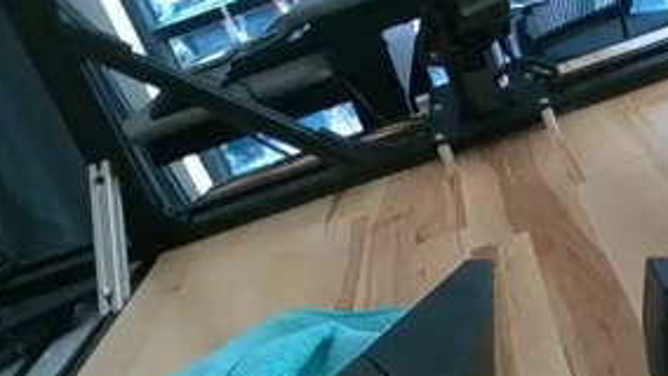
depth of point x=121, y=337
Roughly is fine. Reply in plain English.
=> Approximately 681mm.
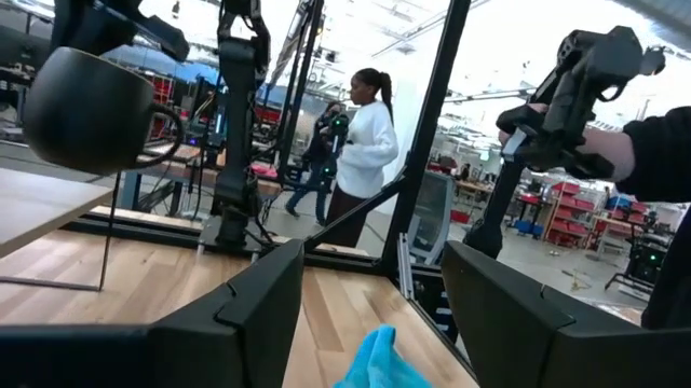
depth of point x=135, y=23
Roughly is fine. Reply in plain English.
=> Approximately 380mm.
